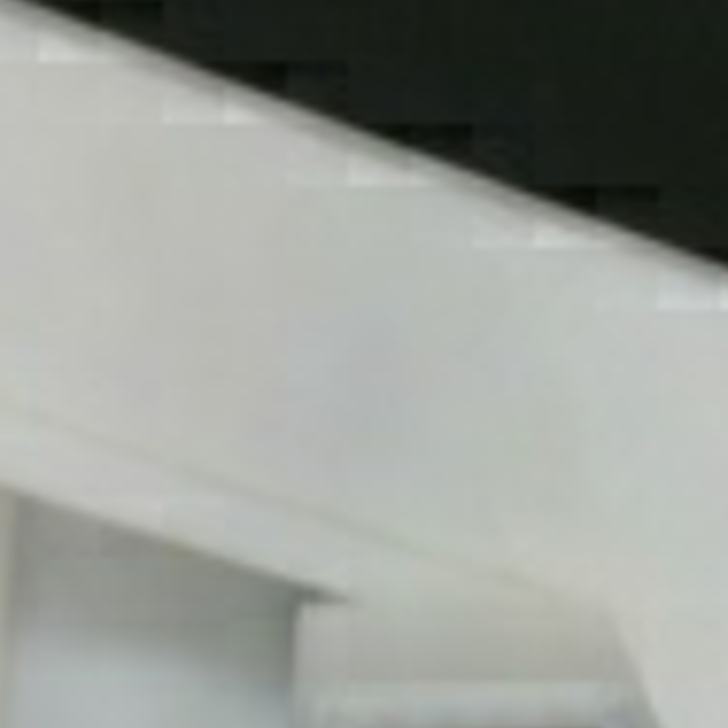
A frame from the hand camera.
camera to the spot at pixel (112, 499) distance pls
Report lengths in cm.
12 cm
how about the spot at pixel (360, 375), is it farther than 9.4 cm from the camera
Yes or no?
Yes
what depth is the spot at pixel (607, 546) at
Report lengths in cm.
12 cm
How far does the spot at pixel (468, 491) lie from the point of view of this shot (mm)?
123 mm
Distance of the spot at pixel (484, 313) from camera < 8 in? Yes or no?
Yes
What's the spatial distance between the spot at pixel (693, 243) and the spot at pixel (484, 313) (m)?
0.04 m
